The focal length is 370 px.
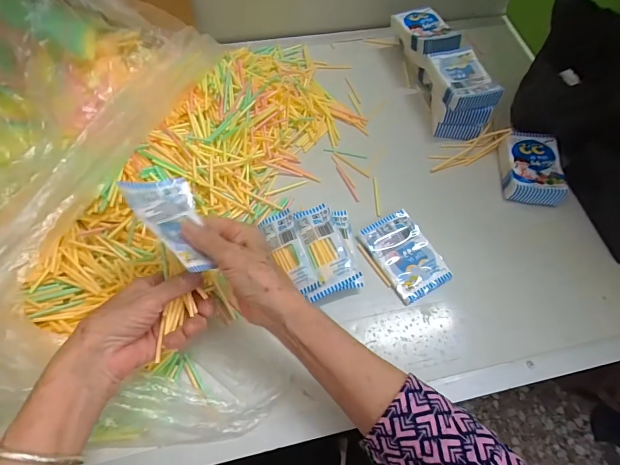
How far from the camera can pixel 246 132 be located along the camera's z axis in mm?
499

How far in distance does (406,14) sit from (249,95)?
30.5 centimetres

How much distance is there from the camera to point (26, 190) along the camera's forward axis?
0.332 metres

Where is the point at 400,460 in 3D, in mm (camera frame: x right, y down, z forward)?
(71, 179, 288)

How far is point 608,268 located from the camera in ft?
1.510

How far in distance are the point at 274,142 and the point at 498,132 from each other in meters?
0.332

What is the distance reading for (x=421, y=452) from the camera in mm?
277

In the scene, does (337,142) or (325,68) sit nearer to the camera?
(337,142)

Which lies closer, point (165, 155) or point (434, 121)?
point (165, 155)

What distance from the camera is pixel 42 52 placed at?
1.259 feet

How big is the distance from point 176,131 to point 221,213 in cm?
12.7

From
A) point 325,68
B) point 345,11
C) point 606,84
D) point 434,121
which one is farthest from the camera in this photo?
point 345,11

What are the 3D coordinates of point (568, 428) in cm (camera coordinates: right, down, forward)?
(66.6, 50.4, 94.3)

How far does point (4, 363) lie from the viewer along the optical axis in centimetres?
28.5

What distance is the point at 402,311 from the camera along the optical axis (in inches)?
16.54

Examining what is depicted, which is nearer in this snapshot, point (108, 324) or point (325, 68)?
point (108, 324)

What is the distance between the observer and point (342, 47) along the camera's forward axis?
0.654 metres

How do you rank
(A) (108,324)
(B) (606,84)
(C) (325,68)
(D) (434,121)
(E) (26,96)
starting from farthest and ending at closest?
(C) (325,68), (D) (434,121), (B) (606,84), (E) (26,96), (A) (108,324)

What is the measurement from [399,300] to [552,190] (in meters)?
0.257

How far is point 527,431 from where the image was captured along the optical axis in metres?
0.948

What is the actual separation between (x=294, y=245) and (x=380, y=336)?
141mm

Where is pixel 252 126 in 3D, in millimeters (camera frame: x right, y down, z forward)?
(-81, -149, 513)

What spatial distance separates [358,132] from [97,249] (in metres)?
0.388
